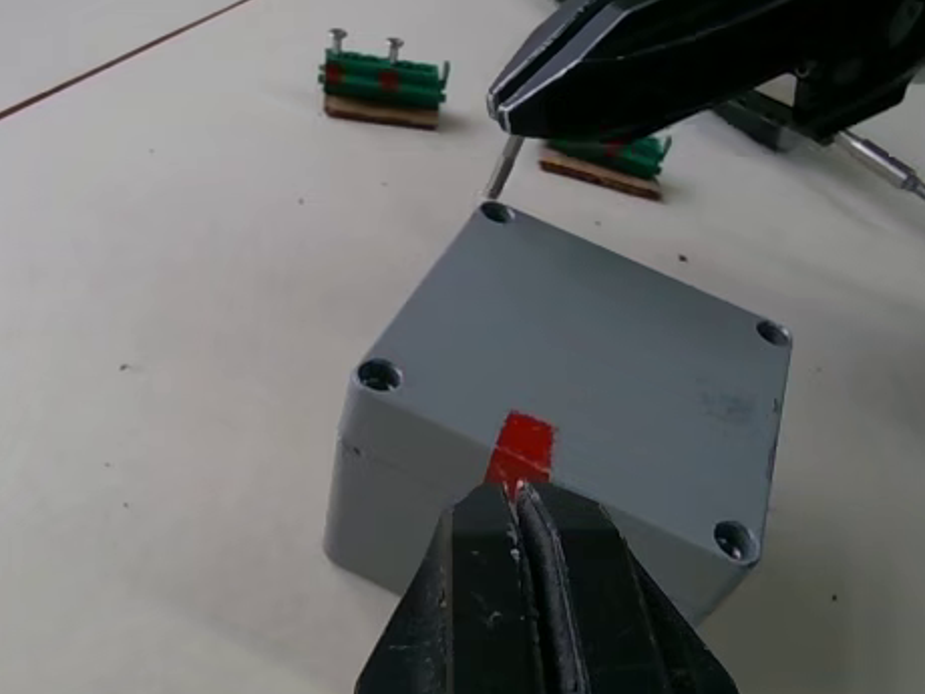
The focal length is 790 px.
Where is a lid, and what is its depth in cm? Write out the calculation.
Position in the image: (610, 377)
Opposite edges: (415, 292), (775, 452)
Apparent size = √((775 − 415)² + (452 − 292)²) = 394 px
True size ≈ 7.6 cm
Distance from the camera = focal length × true size / apparent size = 790 × 7.6 / 394 = 15.2 cm
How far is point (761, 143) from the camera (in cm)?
35.7
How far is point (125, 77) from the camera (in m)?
0.280
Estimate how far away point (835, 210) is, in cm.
33.3
